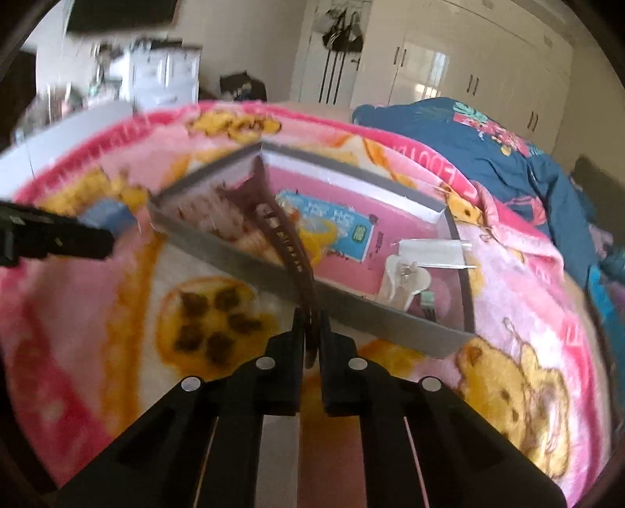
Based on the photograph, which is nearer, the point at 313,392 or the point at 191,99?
the point at 313,392

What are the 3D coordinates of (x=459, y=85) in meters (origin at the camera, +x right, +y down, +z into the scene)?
(1.515, -1.744, 1.611)

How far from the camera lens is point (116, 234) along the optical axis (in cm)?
11.0

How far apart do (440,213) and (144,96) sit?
147.0 centimetres

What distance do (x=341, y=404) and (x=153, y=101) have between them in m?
1.545

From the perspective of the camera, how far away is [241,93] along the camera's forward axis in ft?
5.444

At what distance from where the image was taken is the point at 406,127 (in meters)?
0.508

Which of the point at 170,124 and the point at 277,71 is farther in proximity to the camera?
the point at 277,71

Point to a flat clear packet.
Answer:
(434, 250)

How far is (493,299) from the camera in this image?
22.0 cm

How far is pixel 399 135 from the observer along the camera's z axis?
0.487m

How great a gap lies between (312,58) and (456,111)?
304.0cm

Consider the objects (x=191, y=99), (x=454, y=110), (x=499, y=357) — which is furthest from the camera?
(x=191, y=99)

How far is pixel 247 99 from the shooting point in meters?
1.723

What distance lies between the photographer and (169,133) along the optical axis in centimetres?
39.4

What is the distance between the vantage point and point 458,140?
1.392 ft

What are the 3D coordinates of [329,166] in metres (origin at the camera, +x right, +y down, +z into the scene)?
(0.027, -0.131, 0.332)

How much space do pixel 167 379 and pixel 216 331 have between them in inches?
1.91
